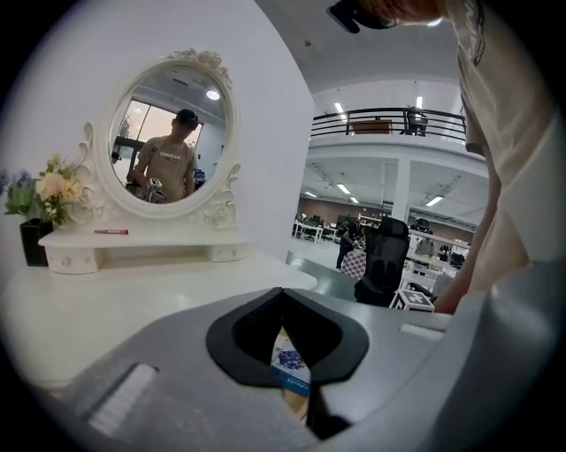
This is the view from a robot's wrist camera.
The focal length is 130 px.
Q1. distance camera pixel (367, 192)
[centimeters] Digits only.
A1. 440.0

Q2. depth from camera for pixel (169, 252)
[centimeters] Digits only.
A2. 37.7

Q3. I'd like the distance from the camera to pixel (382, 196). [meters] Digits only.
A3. 4.165

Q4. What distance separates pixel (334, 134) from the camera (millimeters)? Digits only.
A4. 2948

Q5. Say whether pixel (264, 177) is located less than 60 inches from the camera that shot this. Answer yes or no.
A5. yes

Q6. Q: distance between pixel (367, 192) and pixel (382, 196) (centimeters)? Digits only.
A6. 58.0

